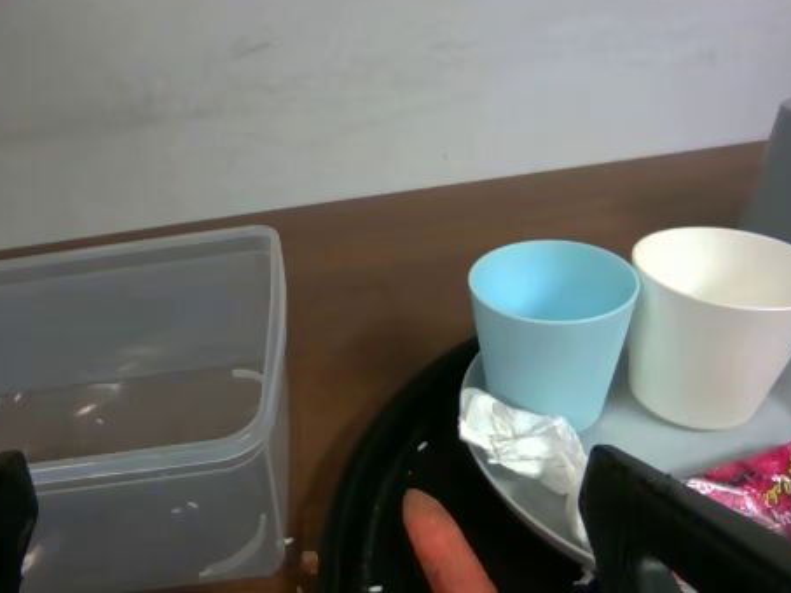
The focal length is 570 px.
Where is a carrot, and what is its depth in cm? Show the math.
Position in the image: (447, 560)
Opposite edges: (420, 560), (462, 534)
Span in pixels = √((462 - 420)² + (560 - 534)²) = 49 px
Real span ≈ 2.1 cm
Depth = focal length × real span / span in pixels = 570 × 2.1 / 49 = 24.4 cm
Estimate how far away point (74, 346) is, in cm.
39.4
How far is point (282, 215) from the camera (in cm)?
61.7
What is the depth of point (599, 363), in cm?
26.7
